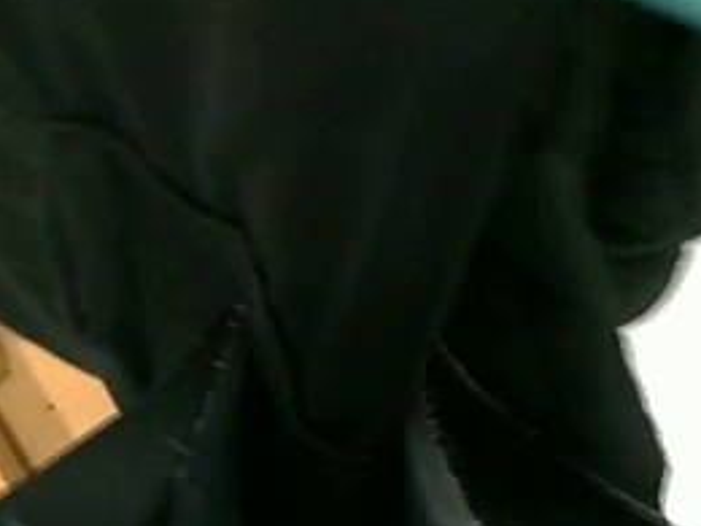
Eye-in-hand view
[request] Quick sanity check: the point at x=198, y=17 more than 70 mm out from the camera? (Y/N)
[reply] Y
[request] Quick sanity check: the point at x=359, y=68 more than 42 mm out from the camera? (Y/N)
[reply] Y
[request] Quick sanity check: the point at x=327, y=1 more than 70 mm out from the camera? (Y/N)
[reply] Y
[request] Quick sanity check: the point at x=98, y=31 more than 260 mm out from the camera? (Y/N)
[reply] N
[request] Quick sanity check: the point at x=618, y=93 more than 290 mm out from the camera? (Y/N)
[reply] N
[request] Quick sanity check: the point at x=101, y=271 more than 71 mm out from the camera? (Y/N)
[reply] Y
